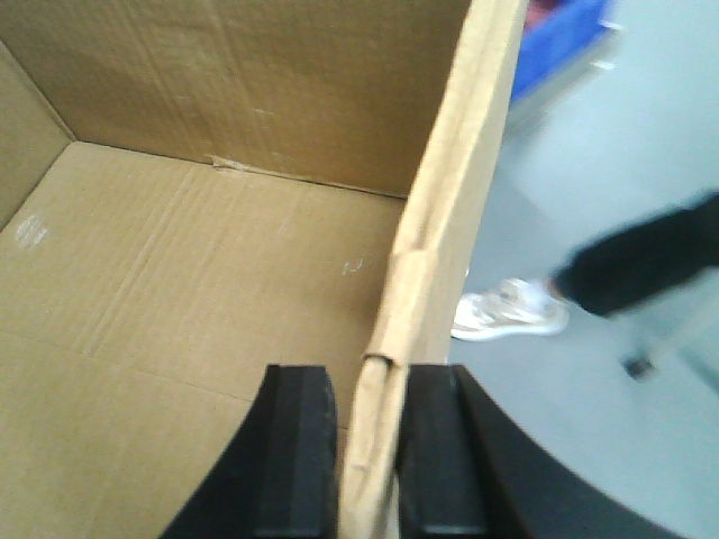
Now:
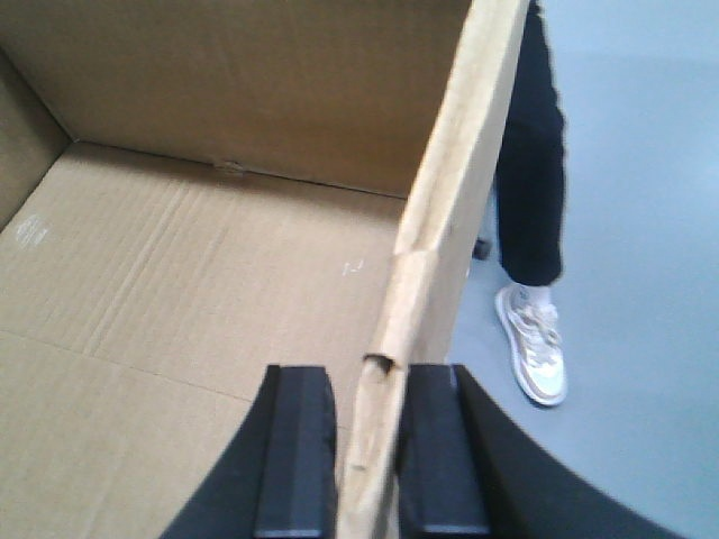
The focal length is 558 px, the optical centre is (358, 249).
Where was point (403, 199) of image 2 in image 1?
[402, 199]
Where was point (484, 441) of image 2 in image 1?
on the gripper
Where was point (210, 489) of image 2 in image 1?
on the gripper
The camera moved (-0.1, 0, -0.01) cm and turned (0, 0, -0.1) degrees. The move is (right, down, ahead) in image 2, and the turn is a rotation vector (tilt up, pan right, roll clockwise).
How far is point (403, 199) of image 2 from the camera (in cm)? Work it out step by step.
In image 1: (402, 199)
Lens distortion: small
With the camera's turn undone = (402, 199) rotated by (0, 0, 0.1) degrees = (402, 199)
Disparity in x = 402 - 403 = -1 px, too small to triangulate
Estimated depth: about 37.5 cm
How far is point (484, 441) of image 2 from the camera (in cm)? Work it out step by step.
In image 1: it moves with the camera, so can't triangulate
Estimated depth: about 8.2 cm
